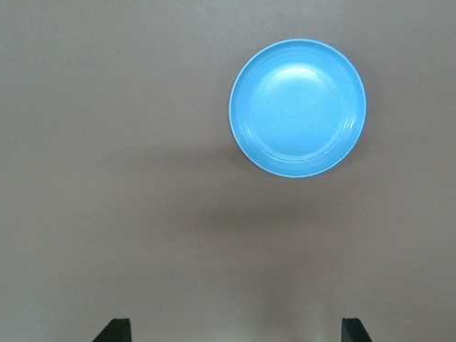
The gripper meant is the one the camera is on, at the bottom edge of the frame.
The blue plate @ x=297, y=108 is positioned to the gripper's right.
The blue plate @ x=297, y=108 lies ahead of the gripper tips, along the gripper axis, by 38.0 centimetres.
